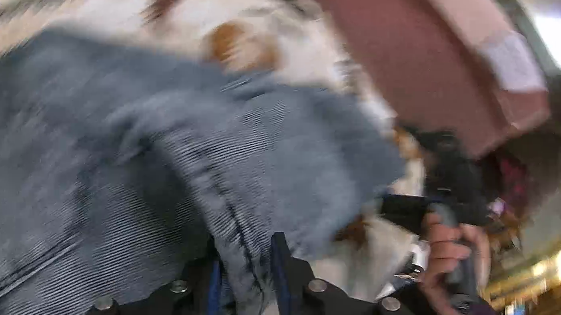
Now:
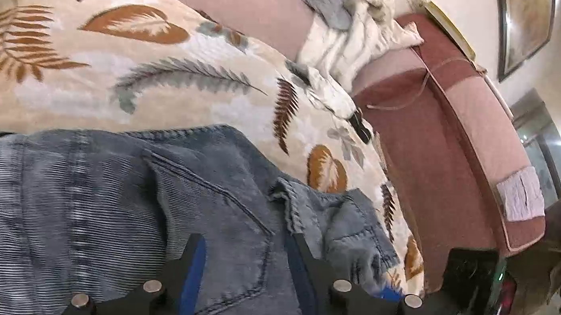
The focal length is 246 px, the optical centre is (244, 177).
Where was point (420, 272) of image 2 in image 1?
[416, 160]
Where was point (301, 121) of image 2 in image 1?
[194, 7]
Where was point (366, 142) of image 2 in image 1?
[308, 19]
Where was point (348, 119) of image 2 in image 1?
out of view
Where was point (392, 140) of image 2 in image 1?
[343, 15]
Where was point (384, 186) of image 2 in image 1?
[341, 63]
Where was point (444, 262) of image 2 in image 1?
[440, 145]
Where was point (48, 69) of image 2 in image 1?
out of view
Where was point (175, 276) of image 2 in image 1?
on the gripper
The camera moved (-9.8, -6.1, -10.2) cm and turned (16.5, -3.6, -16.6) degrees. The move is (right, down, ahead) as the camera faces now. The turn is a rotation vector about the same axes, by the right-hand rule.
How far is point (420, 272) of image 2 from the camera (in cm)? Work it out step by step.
Same point in image 1: (416, 160)
Lens distortion: too large to triangulate
Estimated depth ≈ 48.9 cm
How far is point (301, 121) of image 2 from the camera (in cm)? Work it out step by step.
Same point in image 1: (194, 7)
Lens distortion: too large to triangulate
Estimated depth ≈ 45.1 cm
